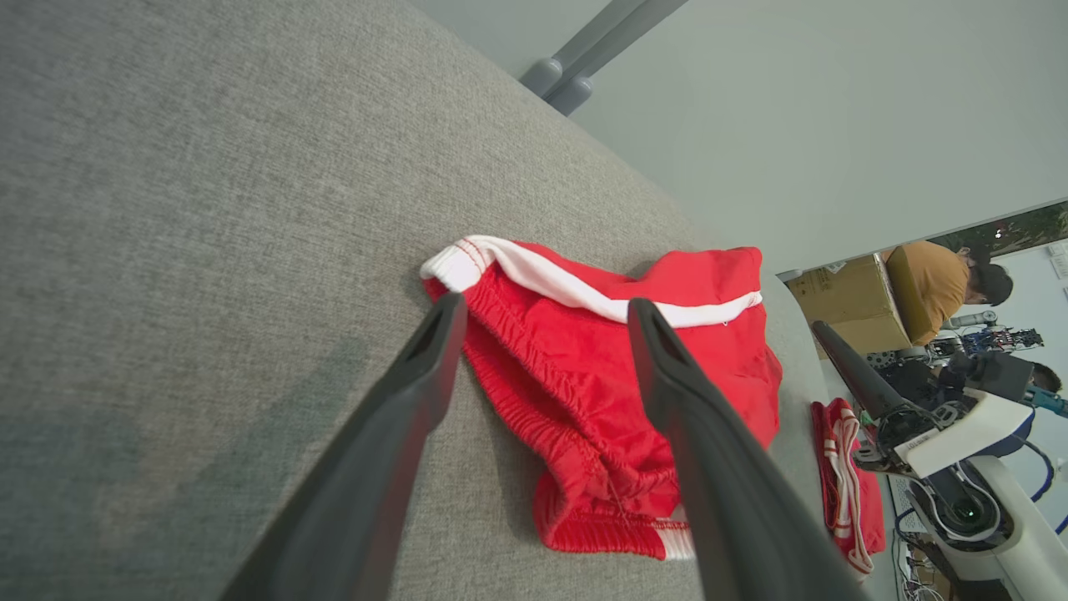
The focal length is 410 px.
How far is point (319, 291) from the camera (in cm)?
12.7
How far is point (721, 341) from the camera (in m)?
0.266
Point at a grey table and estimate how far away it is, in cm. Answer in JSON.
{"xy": [209, 208], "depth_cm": 11.3}
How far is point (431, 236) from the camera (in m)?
0.162
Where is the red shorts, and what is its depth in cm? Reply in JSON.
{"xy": [583, 368], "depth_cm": 17.3}
